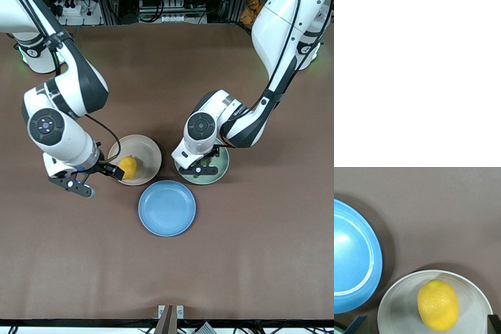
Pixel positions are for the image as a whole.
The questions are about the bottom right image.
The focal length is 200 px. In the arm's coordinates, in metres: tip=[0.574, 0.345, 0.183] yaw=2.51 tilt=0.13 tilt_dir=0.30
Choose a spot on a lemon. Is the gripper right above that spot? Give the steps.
Lemon: pixel (438, 305)
Where the gripper would land: (442, 256)
Offset right in the picture ≈ -0.005 m
Offset up in the picture ≈ -0.062 m
Picture right, in the arm's axes = (cos(yaw), sin(yaw)) = (cos(2.51), sin(2.51)) = (-0.807, 0.590)
Picture up, in the arm's axes = (-sin(yaw), cos(yaw)) = (-0.590, -0.807)
Move = offset right × picture right + offset up × picture up = -0.005 × (-0.807, 0.590) + (-0.062) × (-0.590, -0.807) = (0.041, 0.047) m
Target = tip + move = (0.574, 0.345) + (0.041, 0.047) = (0.615, 0.392) m
Distance to move = √(0.041² + 0.047²) = 0.062 m
Lined up (within 0.02 m)? 0.062 ≥ 0.02, so no
